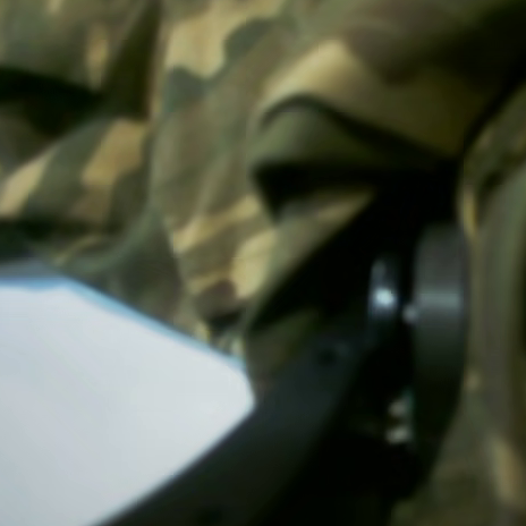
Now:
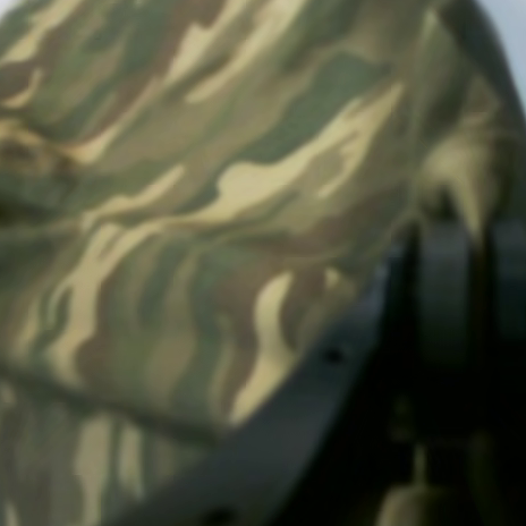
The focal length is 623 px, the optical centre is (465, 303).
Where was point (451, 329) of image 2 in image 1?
moved
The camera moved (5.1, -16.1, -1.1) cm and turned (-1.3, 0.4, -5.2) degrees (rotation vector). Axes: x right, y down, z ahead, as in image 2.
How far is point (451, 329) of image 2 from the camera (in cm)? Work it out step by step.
Match in image 1: it moved, so can't triangulate
Depth ≈ 9.3 cm
